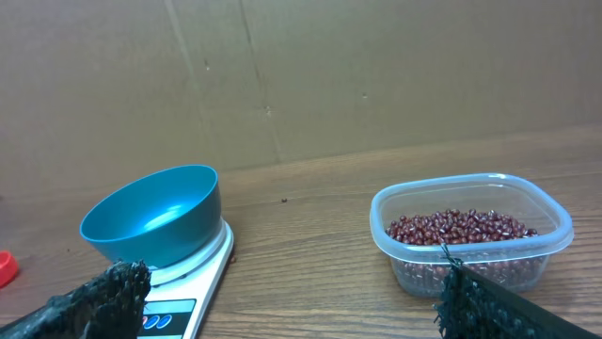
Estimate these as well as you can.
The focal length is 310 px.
If the blue bowl @ (166, 229) were pushed to the right in the image, would it end up nearer the photo's centre?
A. yes
B. no
=> A. yes
If I poke the white scale @ (184, 282) on its right side, will it slide toward the centre of the photo?
A. yes
B. no
=> B. no
Say the blue bowl @ (166, 229) is blown rightward. Does it drift toward the edge or the middle of the image?
A. the middle
B. the edge
=> A. the middle
